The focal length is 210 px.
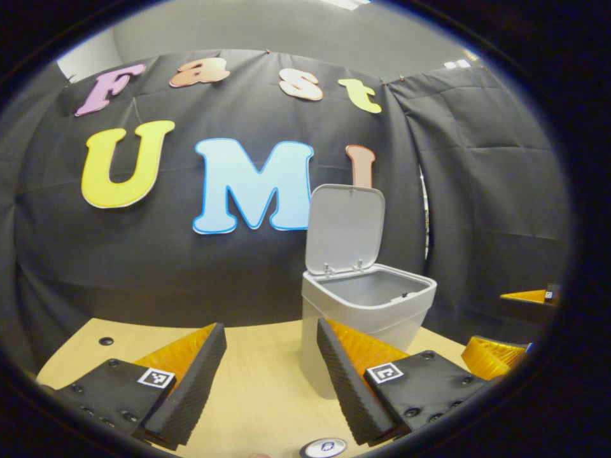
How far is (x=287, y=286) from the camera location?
65.8 cm

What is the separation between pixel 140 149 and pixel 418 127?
137.4 centimetres

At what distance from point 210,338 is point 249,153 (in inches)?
24.16

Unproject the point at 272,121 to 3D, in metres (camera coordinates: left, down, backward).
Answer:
(0.095, -0.433, -0.620)

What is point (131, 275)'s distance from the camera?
17.07 inches

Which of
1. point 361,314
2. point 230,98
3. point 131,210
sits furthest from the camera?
point 230,98

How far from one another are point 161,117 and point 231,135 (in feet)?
0.863

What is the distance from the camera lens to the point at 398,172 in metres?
0.907

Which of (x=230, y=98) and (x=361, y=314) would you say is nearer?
(x=361, y=314)

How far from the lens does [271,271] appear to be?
0.630 meters

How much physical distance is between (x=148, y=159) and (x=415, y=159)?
1193 mm

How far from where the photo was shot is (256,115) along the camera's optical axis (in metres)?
0.591

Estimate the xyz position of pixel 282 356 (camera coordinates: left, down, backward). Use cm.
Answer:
(4.3, 39.9, -45.9)

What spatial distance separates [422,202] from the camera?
94.9 cm

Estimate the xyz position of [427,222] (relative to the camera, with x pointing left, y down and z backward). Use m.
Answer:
(-0.659, -0.042, -0.952)

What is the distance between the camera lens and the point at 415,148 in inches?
37.87

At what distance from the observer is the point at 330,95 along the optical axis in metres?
0.730

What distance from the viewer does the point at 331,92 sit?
0.736m

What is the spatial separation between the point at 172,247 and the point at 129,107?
620 millimetres

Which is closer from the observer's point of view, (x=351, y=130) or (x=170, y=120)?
(x=170, y=120)

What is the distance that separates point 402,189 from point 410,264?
0.429m

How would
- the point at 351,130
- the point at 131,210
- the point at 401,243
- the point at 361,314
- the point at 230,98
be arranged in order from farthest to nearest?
the point at 401,243, the point at 351,130, the point at 230,98, the point at 131,210, the point at 361,314
